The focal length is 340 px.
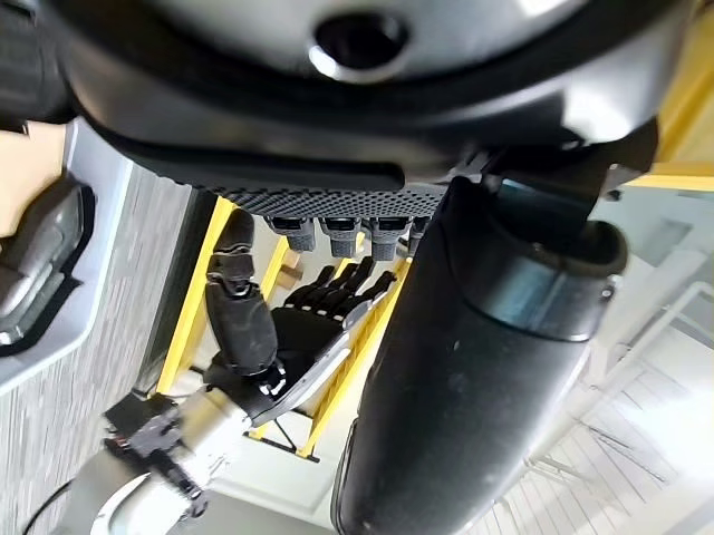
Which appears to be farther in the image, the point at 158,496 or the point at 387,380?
the point at 158,496

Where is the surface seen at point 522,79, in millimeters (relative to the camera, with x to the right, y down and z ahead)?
(19, -26, 43)

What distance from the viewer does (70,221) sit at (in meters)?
0.543

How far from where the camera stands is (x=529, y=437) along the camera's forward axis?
7.4 centimetres

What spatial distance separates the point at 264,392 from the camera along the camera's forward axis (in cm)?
25.6

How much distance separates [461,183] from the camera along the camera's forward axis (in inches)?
2.45

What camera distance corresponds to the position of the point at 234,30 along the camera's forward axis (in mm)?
43

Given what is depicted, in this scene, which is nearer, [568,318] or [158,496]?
[568,318]

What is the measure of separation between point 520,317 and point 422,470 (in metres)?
0.048

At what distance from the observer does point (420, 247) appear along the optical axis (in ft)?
0.228

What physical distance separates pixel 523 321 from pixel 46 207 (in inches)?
26.73

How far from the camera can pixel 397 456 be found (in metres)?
0.084

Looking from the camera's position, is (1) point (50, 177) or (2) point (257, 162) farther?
(1) point (50, 177)

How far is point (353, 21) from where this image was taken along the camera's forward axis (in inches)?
1.64

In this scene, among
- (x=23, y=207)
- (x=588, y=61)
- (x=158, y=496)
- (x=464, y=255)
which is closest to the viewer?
(x=588, y=61)

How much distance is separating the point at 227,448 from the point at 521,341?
0.267 metres

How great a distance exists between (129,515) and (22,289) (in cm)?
46.6

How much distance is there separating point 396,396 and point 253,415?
0.705 feet

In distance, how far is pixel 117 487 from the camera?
0.248 meters

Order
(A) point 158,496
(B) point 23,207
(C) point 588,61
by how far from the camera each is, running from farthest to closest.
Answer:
(B) point 23,207 > (A) point 158,496 > (C) point 588,61

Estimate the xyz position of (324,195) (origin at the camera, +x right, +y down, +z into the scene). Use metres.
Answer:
(-0.013, -0.022, 0.086)

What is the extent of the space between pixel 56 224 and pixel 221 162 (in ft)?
2.152

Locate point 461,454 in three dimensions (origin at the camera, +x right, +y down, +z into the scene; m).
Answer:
(0.020, 0.040, 0.078)
